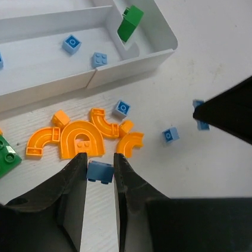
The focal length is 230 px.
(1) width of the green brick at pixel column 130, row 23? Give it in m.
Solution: 0.020 metres
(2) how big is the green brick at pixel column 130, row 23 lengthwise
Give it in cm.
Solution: 4.3 centimetres
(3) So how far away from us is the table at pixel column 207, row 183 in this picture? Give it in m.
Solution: 0.308 metres
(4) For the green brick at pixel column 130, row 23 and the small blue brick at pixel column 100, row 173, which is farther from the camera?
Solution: the green brick
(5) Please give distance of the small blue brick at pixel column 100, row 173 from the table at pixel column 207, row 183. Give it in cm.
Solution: 21.7 centimetres
